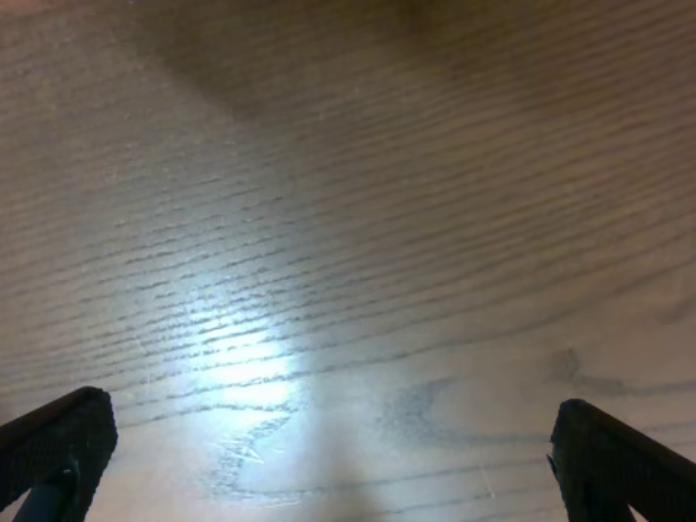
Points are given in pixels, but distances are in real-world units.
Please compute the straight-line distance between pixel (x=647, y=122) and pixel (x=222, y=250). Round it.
17 cm
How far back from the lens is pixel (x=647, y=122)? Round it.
18 cm
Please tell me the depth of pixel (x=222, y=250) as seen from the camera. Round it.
19 cm
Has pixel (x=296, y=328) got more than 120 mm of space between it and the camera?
yes
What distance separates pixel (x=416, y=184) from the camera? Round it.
18 cm
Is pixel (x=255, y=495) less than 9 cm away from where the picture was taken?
no
